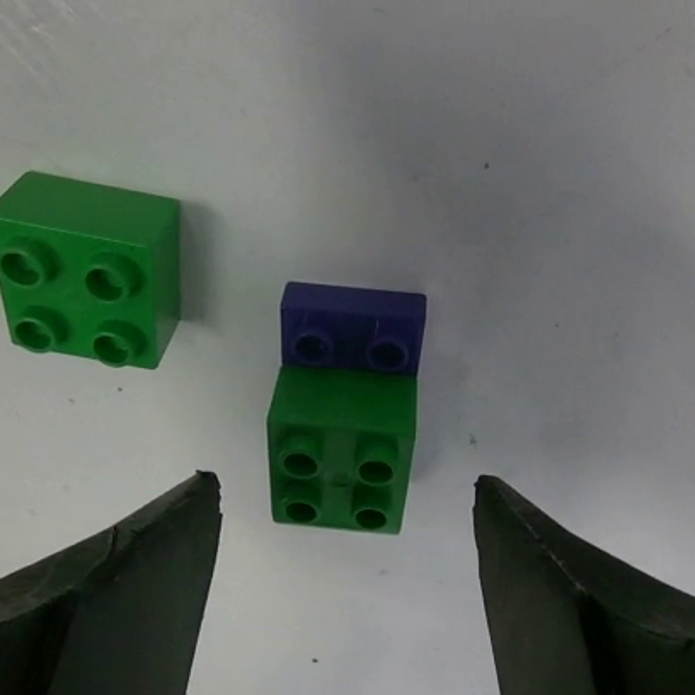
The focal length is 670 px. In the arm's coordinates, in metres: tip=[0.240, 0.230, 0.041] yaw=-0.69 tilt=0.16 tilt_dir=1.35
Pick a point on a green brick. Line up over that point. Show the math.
Green brick: pixel (341, 425)
Going straight down, the gripper lands at: (344, 485)
Gap right in the image ≈ -0.001 m
Gap up in the image ≈ 0.016 m
Image right, in the arm's axes = (cos(yaw), sin(yaw)) = (cos(-0.69), sin(-0.69)) = (0.771, -0.637)
Image up, in the arm's axes = (-sin(yaw), cos(yaw)) = (0.637, 0.771)
Move = gap right × image right + gap up × image up = -0.001 × (0.771, -0.637) + 0.016 × (0.637, 0.771) = (0.009, 0.013) m
Target = tip + move = (0.240, 0.230) + (0.009, 0.013) = (0.249, 0.243) m
Distance to move = √(0.009² + 0.013²) = 0.016 m
Lined up already (within 0.02 m)? 0.016 < 0.02, so yes
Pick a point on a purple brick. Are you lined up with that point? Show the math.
Purple brick: pixel (338, 327)
Going straight down, the gripper lands at: (344, 485)
Gap right in the image ≈ -0.002 m
Gap up in the image ≈ 0.028 m
Image right, in the arm's axes = (cos(yaw), sin(yaw)) = (cos(-0.69), sin(-0.69)) = (0.771, -0.637)
Image up, in the arm's axes = (-sin(yaw), cos(yaw)) = (0.637, 0.771)
Move = gap right × image right + gap up × image up = -0.002 × (0.771, -0.637) + 0.028 × (0.637, 0.771) = (0.016, 0.023) m
Target = tip + move = (0.240, 0.230) + (0.016, 0.023) = (0.256, 0.253) m
Distance to move = √(0.016² + 0.023²) = 0.028 m
Lined up (within 0.02 m)? 0.028 ≥ 0.02, so no
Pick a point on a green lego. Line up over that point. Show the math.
Green lego: pixel (87, 254)
Going straight down, the gripper lands at: (344, 485)
Gap right in the image ≈ -0.049 m
Gap up in the image ≈ 0.050 m
Image right, in the arm's axes = (cos(yaw), sin(yaw)) = (cos(-0.69), sin(-0.69)) = (0.771, -0.637)
Image up, in the arm's axes = (-sin(yaw), cos(yaw)) = (0.637, 0.771)
Move = gap right × image right + gap up × image up = -0.049 × (0.771, -0.637) + 0.050 × (0.637, 0.771) = (-0.006, 0.070) m
Target = tip + move = (0.240, 0.230) + (-0.006, 0.070) = (0.234, 0.300) m
Distance to move = √((-0.006)² + 0.070²) = 0.070 m
Lined up already (within 0.02 m)? 0.070 ≥ 0.02, so no
